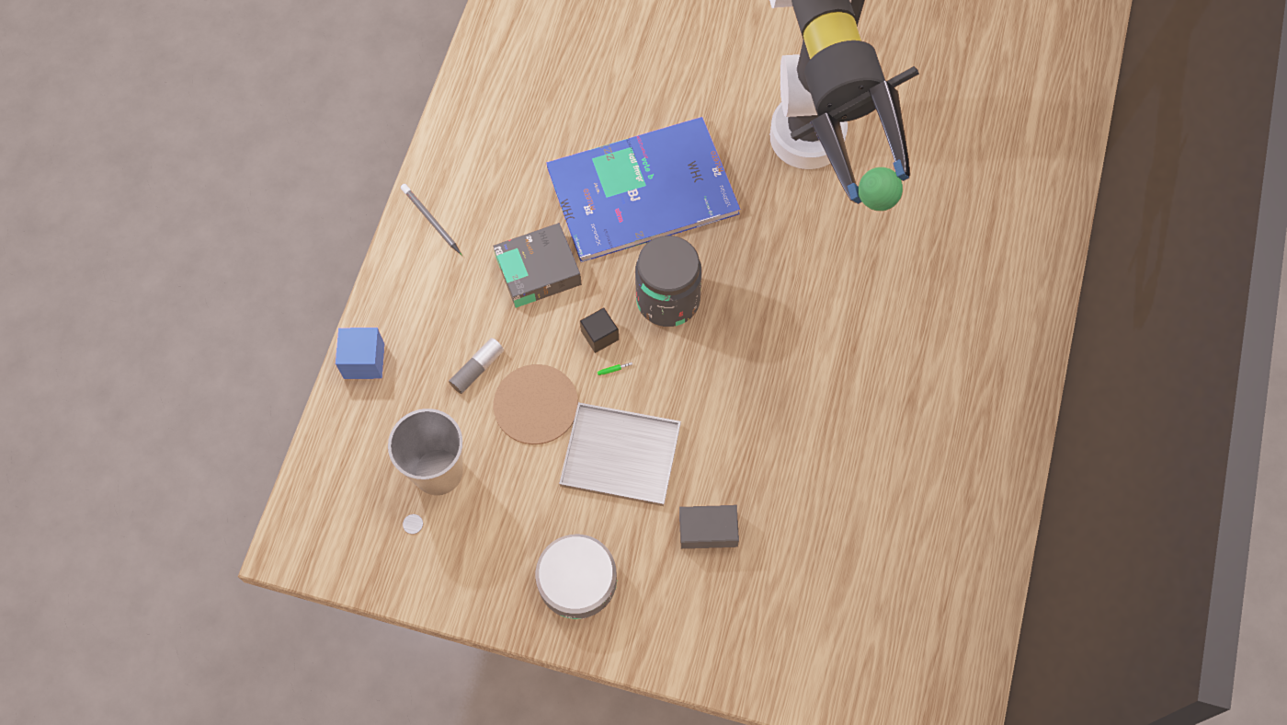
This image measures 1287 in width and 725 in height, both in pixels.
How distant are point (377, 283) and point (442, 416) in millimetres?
241

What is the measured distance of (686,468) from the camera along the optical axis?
1.548 meters

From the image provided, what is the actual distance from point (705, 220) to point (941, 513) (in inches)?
17.24

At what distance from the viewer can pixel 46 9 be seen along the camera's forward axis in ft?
8.352

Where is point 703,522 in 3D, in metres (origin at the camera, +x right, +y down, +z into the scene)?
(0.064, 0.170, 1.495)

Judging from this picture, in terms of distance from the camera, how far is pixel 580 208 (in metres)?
1.662

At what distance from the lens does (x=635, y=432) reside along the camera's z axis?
156.1 cm

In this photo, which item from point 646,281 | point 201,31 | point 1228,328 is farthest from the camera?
point 201,31

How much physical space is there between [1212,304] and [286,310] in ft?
5.283

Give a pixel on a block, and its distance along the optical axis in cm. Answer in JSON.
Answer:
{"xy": [709, 526], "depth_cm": 149.3}

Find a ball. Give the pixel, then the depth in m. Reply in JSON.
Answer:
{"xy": [880, 189], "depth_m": 1.245}

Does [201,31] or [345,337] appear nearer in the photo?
[345,337]

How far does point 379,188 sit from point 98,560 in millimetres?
754

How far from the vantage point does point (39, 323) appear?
230.1 centimetres

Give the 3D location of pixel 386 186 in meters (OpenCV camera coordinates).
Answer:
(-0.439, -0.301, 2.394)

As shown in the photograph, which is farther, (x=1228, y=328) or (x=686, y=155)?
(x=686, y=155)

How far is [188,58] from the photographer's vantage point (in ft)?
8.204

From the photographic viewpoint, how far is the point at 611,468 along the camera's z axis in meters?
1.545

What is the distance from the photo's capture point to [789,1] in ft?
4.435
